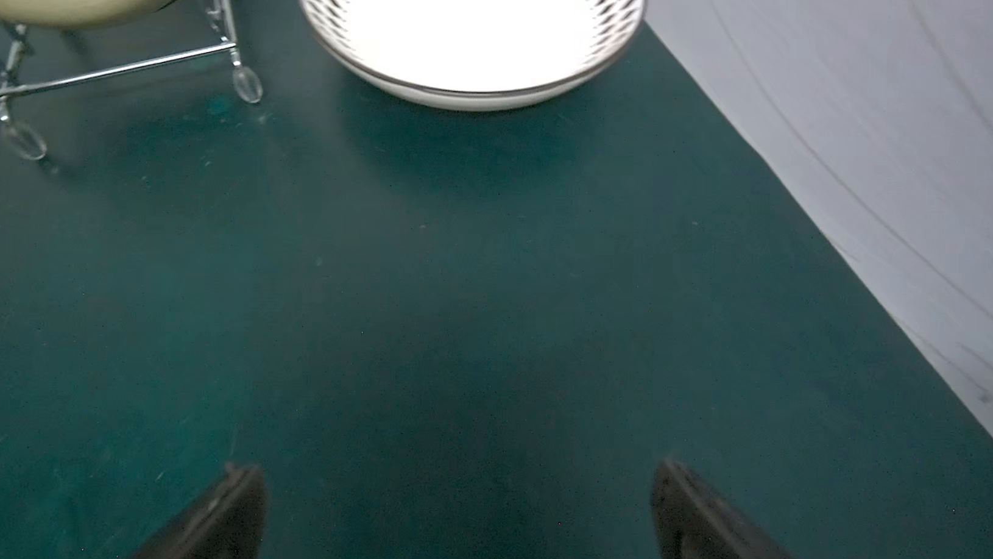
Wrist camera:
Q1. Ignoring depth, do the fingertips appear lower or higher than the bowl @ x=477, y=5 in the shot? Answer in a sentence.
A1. The fingertips are lower in the shot.

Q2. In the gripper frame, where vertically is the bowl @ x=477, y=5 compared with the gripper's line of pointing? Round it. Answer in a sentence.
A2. From the hand camera's perspective, the bowl @ x=477, y=5 is offset from the gripper centerline by 11 cm up.

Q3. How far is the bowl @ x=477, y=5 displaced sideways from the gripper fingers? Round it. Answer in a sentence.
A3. The arm's lateral step to align the jaws with the bowl @ x=477, y=5 is 2 cm right.

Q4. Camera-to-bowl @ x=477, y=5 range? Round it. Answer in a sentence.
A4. Looking through the camera, the bowl @ x=477, y=5 is about 33 cm away.

